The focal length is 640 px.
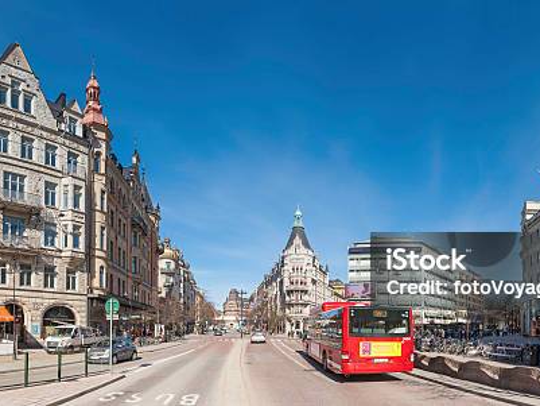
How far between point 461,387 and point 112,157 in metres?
55.2

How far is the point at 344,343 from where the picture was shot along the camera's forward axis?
71.1 feet

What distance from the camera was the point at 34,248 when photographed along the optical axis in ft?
164

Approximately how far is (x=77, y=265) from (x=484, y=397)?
43428mm

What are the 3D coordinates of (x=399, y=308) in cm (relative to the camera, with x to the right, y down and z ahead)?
(455, 369, 2228)

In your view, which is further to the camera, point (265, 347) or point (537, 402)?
point (265, 347)

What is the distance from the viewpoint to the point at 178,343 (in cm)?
7387

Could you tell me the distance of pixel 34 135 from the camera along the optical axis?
51.2 m

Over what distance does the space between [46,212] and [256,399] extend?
131 ft

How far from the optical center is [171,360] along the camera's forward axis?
1434 inches

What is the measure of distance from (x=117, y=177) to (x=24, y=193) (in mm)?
19347

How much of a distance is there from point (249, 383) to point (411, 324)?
19.9 feet

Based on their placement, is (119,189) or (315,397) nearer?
(315,397)

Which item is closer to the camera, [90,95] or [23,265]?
[23,265]

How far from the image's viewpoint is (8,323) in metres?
48.5

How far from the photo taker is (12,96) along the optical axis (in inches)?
1979

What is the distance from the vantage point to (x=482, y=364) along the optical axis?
19464mm

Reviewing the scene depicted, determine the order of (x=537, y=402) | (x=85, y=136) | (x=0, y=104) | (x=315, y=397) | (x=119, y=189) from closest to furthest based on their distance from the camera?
(x=537, y=402), (x=315, y=397), (x=0, y=104), (x=85, y=136), (x=119, y=189)

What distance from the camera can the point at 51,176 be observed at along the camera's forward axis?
52.8 meters

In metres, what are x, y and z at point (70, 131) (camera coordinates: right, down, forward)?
(-17.07, -6.12, 55.53)

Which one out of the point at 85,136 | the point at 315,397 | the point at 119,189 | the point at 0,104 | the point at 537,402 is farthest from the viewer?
the point at 119,189

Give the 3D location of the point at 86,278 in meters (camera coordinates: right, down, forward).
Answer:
(-15.64, 6.45, 55.32)

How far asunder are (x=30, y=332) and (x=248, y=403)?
126 ft
